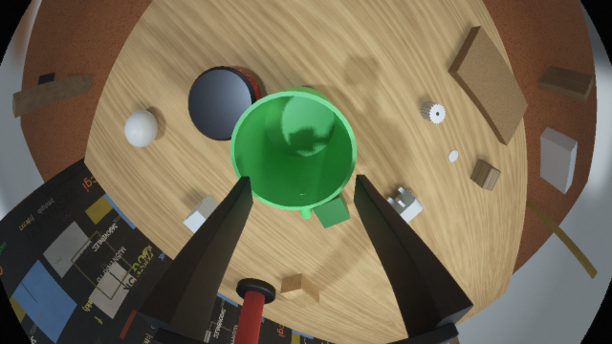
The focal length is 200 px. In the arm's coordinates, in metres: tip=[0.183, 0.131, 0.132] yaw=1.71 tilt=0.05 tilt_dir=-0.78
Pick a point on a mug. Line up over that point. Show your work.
Mug: at (294, 149)
Spot straight below the gripper: (306, 141)
Gap right in the image ≈ -0.016 m
Gap up in the image ≈ -0.011 m
Image right, in the arm's axes = (cos(yaw), sin(yaw)) = (cos(1.71), sin(1.71)) = (-0.139, 0.990)
Image up, in the arm's axes = (-sin(yaw), cos(yaw)) = (-0.990, -0.139)
Move = gap right × image right + gap up × image up = -0.016 × (-0.139, 0.990) + (-0.011) × (-0.990, -0.139) = (0.013, -0.014) m
Target = tip + move = (0.183, 0.131) + (0.013, -0.014) = (0.196, 0.117) m
Distance to move = √(0.013² + (-0.014)²) = 0.019 m
Already lined up (within 0.02 m)? 0.019 < 0.02, so yes
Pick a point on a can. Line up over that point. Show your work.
Can: at (221, 100)
Spot straight below the gripper: (306, 141)
Gap right in the image ≈ -0.090 m
Gap up in the image ≈ 0.057 m
Image right, in the arm's axes = (cos(yaw), sin(yaw)) = (cos(1.71), sin(1.71)) = (-0.139, 0.990)
Image up, in the arm's axes = (-sin(yaw), cos(yaw)) = (-0.990, -0.139)
Move = gap right × image right + gap up × image up = -0.090 × (-0.139, 0.990) + 0.057 × (-0.990, -0.139) = (-0.044, -0.097) m
Target = tip + move = (0.183, 0.131) + (-0.044, -0.097) = (0.139, 0.034) m
Distance to move = √((-0.044)² + (-0.097)²) = 0.107 m
Already lined up (within 0.02 m)? 0.107 ≥ 0.02, so no
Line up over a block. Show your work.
Block: at (200, 213)
Spot straight below the gripper: (306, 141)
Gap right in the image ≈ -0.147 m
Gap up in the image ≈ -0.088 m
Image right, in the arm's axes = (cos(yaw), sin(yaw)) = (cos(1.71), sin(1.71)) = (-0.139, 0.990)
Image up, in the arm's axes = (-sin(yaw), cos(yaw)) = (-0.990, -0.139)
Move = gap right × image right + gap up × image up = -0.147 × (-0.139, 0.990) + (-0.088) × (-0.990, -0.139) = (0.108, -0.133) m
Target = tip + move = (0.183, 0.131) + (0.108, -0.133) = (0.291, -0.002) m
Distance to move = √(0.108² + (-0.133)²) = 0.171 m
Already lined up (within 0.02 m)? 0.171 ≥ 0.02, so no
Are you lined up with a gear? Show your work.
Gear: at (432, 112)
Spot straight below the gripper: (306, 141)
Gap right in the image ≈ 0.152 m
Gap up in the image ≈ 0.048 m
Image right, in the arm's axes = (cos(yaw), sin(yaw)) = (cos(1.71), sin(1.71)) = (-0.139, 0.990)
Image up, in the arm's axes = (-sin(yaw), cos(yaw)) = (-0.990, -0.139)
Move = gap right × image right + gap up × image up = 0.152 × (-0.139, 0.990) + 0.048 × (-0.990, -0.139) = (-0.069, 0.144) m
Target = tip + move = (0.183, 0.131) + (-0.069, 0.144) = (0.114, 0.275) m
Distance to move = √((-0.069)² + 0.144²) = 0.160 m
Lined up (within 0.02 m)? 0.160 ≥ 0.02, so no
